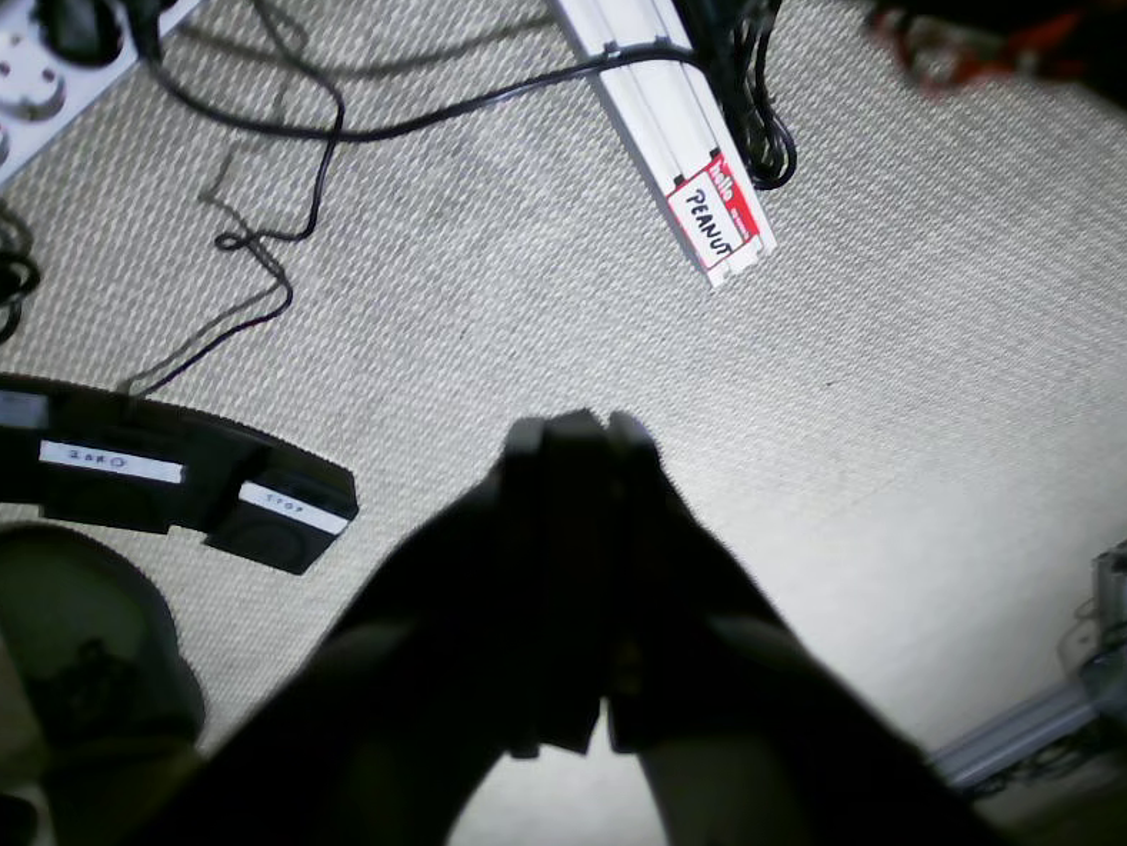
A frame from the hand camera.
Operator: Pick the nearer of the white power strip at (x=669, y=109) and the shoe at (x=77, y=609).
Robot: The white power strip
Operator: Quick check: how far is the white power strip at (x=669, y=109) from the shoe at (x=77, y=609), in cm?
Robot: About 69.0cm
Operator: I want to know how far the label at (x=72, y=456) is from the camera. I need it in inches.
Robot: About 25.3in
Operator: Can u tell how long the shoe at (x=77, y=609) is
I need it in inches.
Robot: About 9.3in
